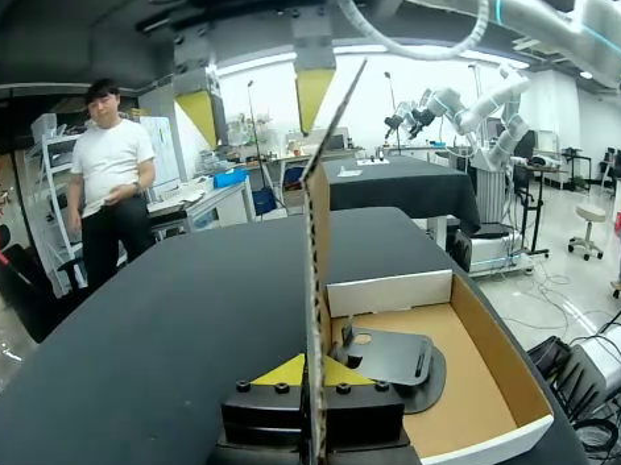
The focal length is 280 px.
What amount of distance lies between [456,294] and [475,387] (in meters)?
0.114

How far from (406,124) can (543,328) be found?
1.681 metres

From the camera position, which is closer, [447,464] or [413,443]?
[447,464]

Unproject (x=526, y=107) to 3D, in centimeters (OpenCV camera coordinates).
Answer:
(349.8, -218.0, 317.9)

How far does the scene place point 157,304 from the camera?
1.272 ft

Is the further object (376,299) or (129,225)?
(129,225)

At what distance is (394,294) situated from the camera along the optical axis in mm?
287

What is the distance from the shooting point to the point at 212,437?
0.164m

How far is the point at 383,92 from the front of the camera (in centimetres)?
401.8

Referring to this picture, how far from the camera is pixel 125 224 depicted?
1.059 m

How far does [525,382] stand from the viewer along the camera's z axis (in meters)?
0.129

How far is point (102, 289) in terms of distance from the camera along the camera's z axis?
48.1 cm

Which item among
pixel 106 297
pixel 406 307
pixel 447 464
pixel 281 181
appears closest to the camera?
pixel 447 464

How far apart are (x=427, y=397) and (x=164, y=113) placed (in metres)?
4.986

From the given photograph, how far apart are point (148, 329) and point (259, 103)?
4.677m

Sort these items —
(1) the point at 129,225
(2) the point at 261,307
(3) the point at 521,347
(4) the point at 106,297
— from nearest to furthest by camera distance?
1. (3) the point at 521,347
2. (2) the point at 261,307
3. (4) the point at 106,297
4. (1) the point at 129,225

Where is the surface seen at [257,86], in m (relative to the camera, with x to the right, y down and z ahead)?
(-0.886, -2.510, 4.207)

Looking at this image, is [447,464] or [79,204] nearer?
[447,464]

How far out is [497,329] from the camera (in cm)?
18.0

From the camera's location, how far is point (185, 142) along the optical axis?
164.59 inches

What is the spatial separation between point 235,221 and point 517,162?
3259 mm

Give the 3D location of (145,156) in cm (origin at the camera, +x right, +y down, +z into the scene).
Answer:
(-87.2, -42.9, 125.8)

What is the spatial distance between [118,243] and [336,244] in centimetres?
129.6
